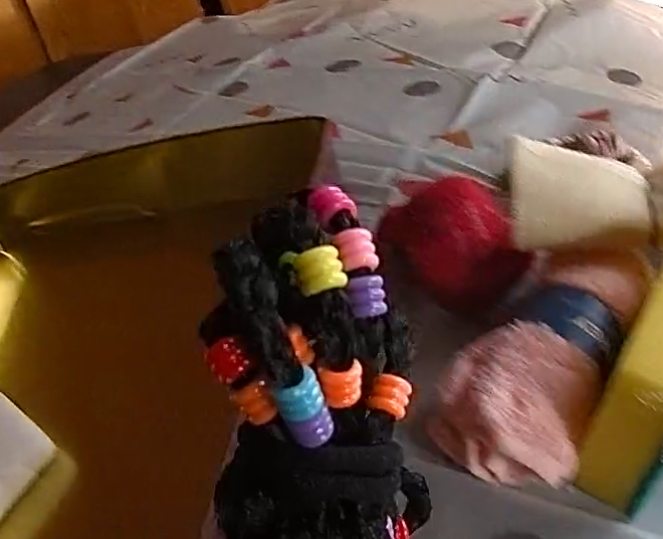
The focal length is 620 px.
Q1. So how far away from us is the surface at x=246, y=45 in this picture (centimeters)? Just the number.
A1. 67

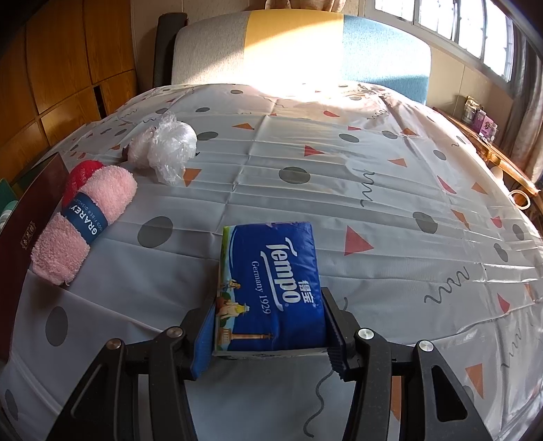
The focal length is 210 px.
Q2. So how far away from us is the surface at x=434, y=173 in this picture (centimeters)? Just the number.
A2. 24

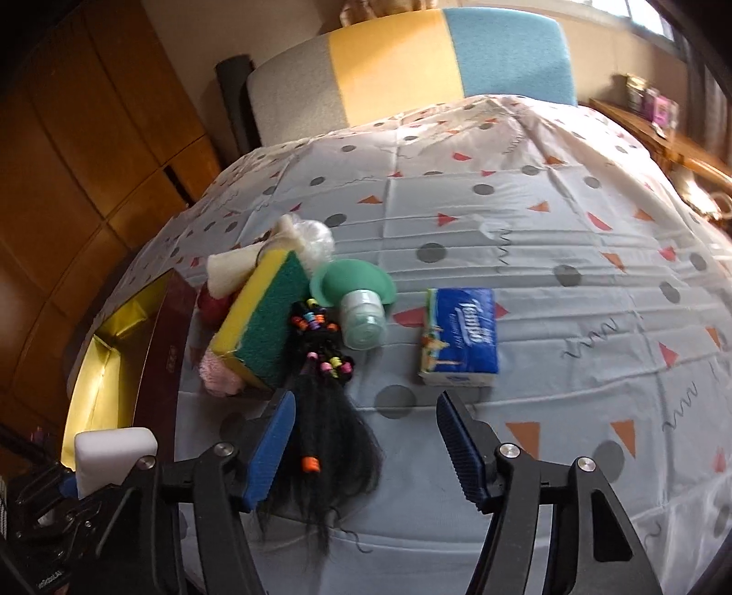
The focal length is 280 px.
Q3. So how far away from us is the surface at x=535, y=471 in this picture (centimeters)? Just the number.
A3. 6

